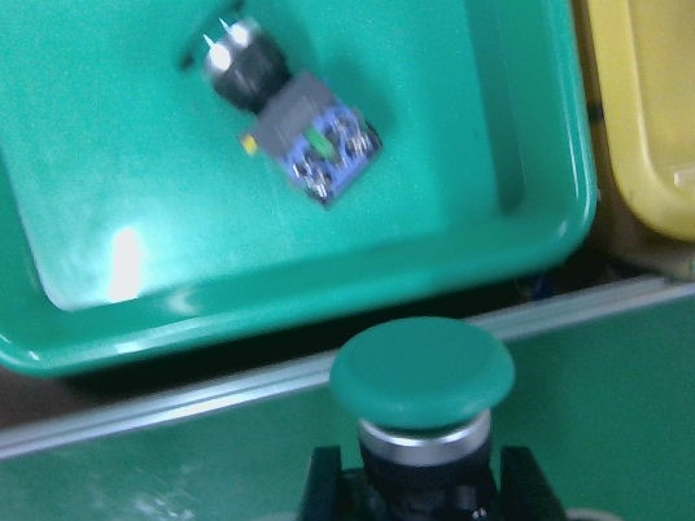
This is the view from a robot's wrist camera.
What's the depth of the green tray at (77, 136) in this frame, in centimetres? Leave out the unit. 25.1
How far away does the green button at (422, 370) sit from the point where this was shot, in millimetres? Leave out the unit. 133
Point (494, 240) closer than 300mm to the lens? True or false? true
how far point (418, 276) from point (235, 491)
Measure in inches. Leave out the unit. 4.1
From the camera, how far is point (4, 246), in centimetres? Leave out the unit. 25.1
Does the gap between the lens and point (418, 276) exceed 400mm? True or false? false
